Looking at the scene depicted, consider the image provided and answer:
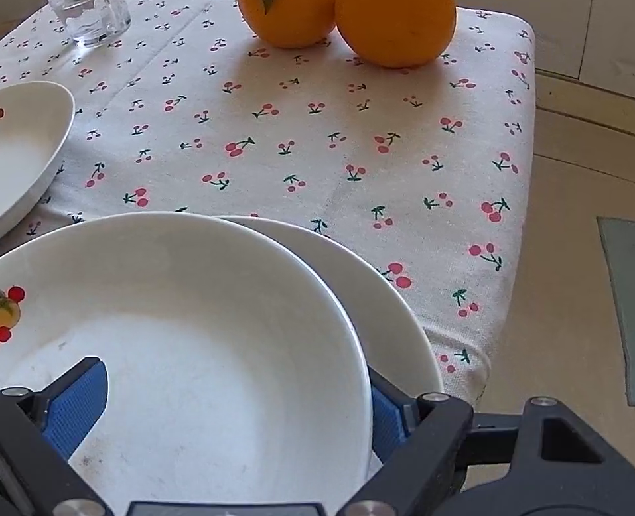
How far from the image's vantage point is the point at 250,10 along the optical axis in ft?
1.028

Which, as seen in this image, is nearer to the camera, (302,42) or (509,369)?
(302,42)

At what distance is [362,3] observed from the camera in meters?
0.279

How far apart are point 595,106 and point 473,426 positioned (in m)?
1.176

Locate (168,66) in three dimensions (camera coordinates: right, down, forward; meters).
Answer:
(-0.112, -0.150, 0.351)

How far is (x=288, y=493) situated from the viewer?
0.406ft

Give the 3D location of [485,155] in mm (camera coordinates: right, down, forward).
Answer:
(95, -56, 260)

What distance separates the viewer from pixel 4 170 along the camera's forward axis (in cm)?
30.4

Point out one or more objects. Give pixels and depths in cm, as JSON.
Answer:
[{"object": "cherry-print tablecloth", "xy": [310, 132], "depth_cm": 28.7}]

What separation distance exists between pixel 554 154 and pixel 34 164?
3.333ft

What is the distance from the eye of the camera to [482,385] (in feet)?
0.651

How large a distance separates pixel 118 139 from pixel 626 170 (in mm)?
1058

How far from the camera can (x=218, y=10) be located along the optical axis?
1.310 ft

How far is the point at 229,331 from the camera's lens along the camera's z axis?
0.158 meters

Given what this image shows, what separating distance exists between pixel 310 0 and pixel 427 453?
30.5cm

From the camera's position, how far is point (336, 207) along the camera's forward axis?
0.819 ft

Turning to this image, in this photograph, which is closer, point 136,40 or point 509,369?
point 136,40

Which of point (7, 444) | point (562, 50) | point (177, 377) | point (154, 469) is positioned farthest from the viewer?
point (562, 50)
